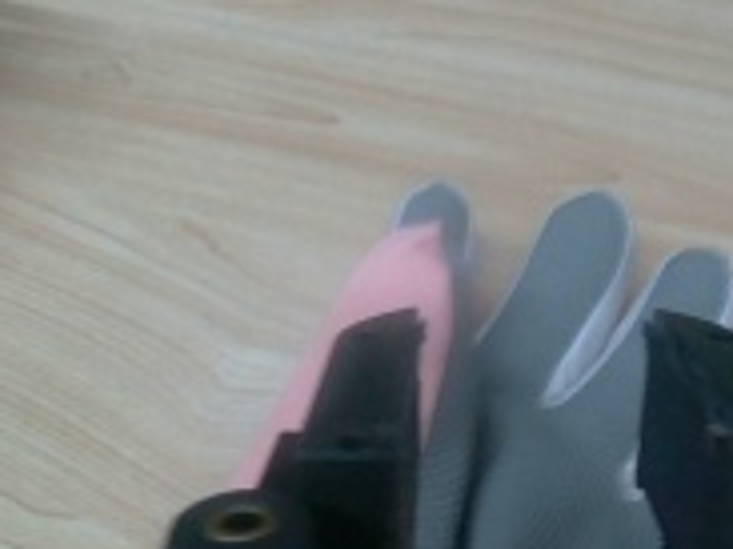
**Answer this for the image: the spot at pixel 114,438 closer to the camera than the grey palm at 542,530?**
no

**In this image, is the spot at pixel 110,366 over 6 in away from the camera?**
yes

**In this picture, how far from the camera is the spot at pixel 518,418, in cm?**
~17.9 cm

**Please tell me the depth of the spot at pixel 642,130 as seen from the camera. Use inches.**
~10.7 in

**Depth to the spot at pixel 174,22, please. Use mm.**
~363 mm

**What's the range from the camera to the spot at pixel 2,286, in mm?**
~285 mm

